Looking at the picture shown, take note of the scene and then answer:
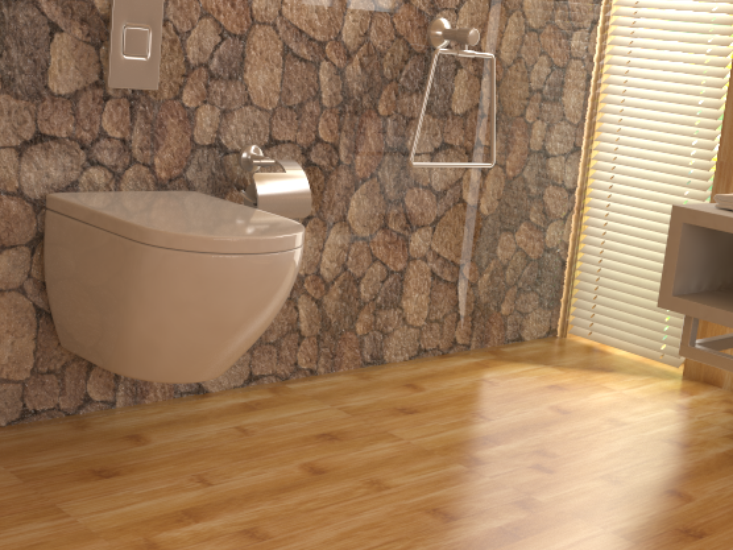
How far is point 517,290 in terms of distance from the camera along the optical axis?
3.58 m

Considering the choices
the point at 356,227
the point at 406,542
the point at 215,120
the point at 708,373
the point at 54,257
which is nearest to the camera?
the point at 406,542

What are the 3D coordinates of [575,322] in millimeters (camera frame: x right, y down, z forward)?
(680, 155, 3770)

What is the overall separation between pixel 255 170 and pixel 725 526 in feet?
4.37

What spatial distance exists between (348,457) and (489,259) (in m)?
1.08

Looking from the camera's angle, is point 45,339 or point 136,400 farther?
point 136,400

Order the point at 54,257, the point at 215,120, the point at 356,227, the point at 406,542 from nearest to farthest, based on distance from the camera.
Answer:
the point at 406,542 < the point at 54,257 < the point at 215,120 < the point at 356,227

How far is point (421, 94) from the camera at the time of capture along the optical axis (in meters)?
3.12

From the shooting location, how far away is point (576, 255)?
3745 mm

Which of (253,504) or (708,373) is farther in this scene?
(708,373)

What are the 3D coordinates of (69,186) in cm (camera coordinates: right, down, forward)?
(-62, -19, 250)

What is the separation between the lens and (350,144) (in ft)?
9.82

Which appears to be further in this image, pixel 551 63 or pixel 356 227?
pixel 551 63

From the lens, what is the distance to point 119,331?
2.32 m

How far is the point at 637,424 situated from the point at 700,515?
579 mm

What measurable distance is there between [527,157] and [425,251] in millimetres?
476

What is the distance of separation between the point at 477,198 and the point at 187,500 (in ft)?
4.73

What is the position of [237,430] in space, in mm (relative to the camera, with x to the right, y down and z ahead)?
(-288, 350, 2663)

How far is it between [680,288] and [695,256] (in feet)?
0.30

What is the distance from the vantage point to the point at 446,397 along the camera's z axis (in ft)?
10.0

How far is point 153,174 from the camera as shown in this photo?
8.62 feet

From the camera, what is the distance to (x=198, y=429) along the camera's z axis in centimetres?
265

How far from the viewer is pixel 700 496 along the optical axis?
2.52 m
